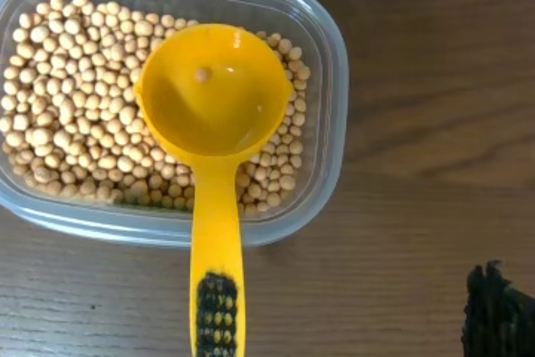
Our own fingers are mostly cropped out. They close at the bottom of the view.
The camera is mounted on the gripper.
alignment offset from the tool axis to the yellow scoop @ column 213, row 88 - 0.2cm to the right and 0.8cm up
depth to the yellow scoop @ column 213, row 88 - 23.2cm
